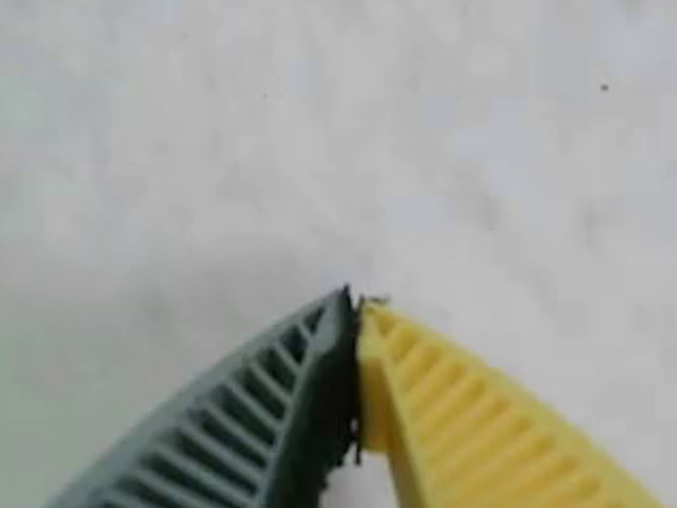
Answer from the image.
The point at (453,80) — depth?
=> 14.4 cm
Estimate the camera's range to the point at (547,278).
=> 14.0 cm
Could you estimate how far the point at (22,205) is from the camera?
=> 15.2 cm
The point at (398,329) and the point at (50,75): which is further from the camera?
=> The point at (50,75)
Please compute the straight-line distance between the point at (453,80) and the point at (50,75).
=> 6.3 cm
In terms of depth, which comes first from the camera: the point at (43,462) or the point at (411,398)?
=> The point at (411,398)
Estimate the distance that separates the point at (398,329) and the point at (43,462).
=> 6.0 cm
